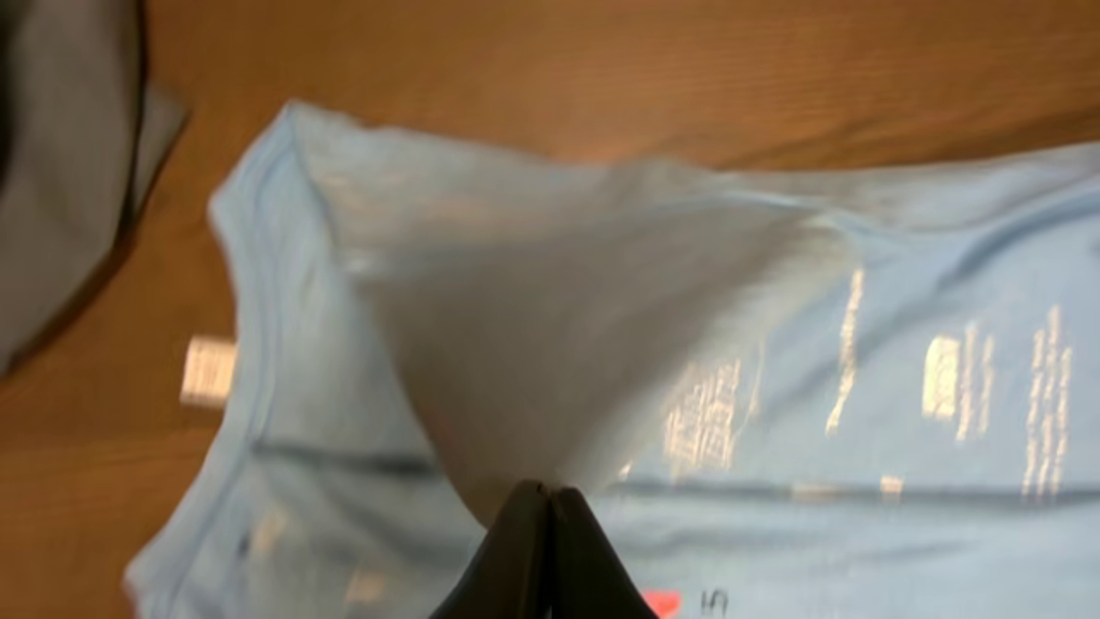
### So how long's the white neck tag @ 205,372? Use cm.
Somewhere around 3.5 centimeters.

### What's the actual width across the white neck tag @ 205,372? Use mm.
My estimate is 24 millimeters.

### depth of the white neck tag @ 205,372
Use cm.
27.5 centimeters from the camera.

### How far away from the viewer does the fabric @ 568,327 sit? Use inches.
Maybe 11.0 inches.

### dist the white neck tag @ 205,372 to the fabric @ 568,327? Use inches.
My estimate is 7.2 inches.

